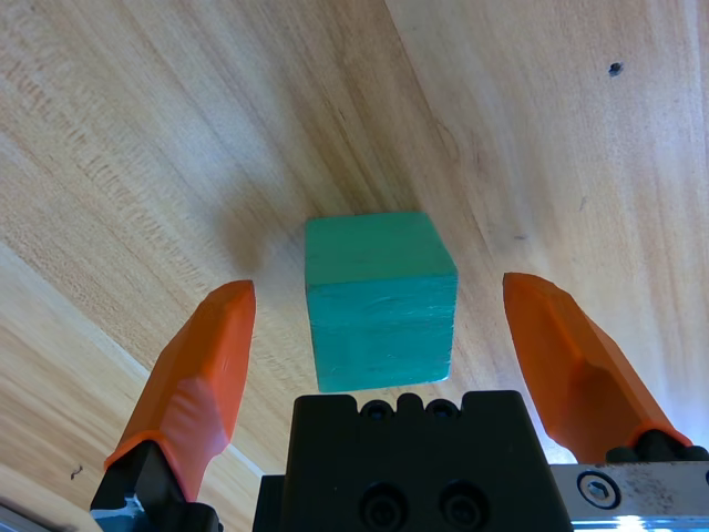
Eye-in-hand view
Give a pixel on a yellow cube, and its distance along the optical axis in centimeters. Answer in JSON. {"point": null, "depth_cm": null}
